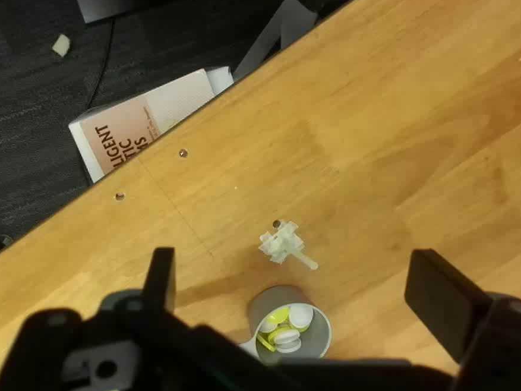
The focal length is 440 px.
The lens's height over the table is 45cm.
